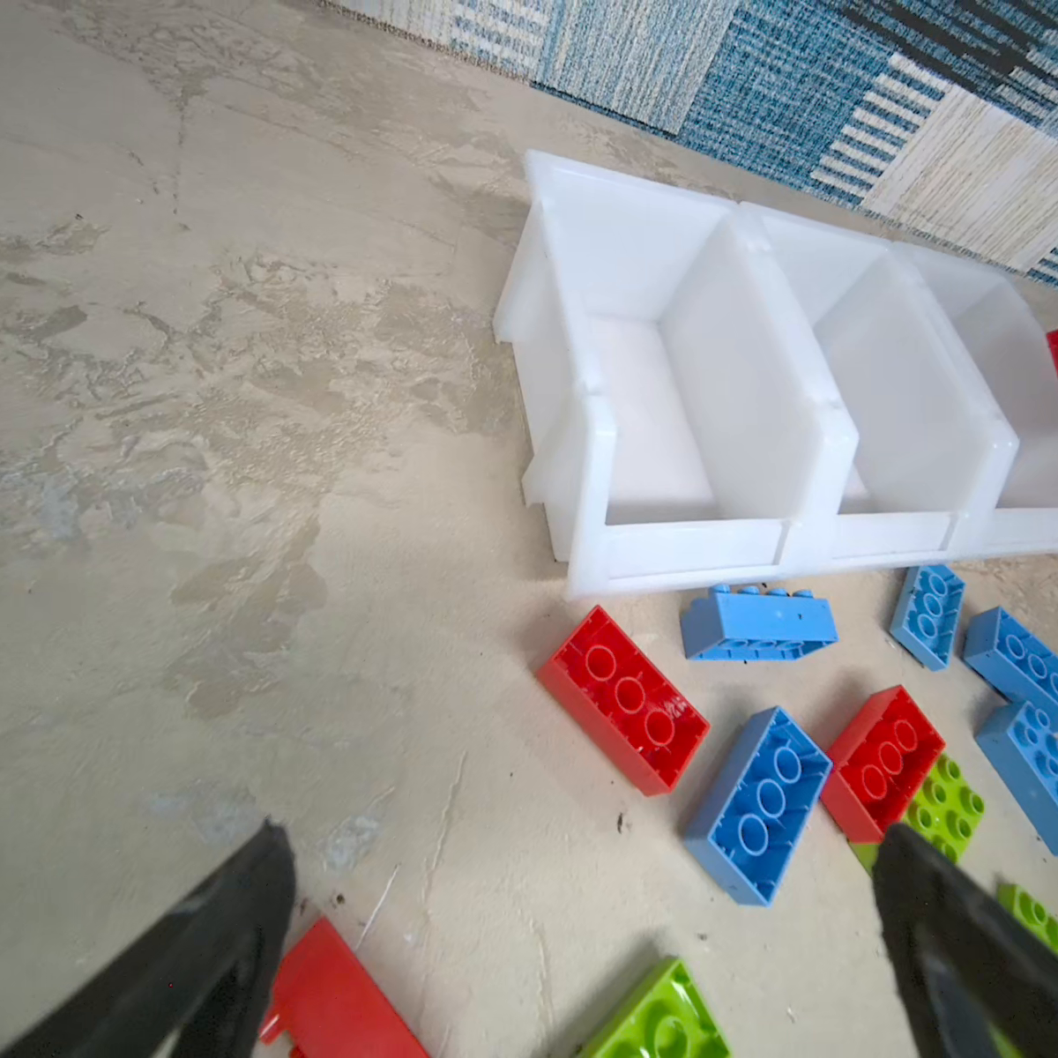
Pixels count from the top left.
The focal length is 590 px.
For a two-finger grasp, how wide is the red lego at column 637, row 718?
Maybe 36 millimetres.
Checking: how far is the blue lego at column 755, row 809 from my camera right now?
Estimated at 232 millimetres.
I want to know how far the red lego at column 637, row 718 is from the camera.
Looks like 232 millimetres.
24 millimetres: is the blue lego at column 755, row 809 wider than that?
yes
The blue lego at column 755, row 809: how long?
Best guess, 69 millimetres.
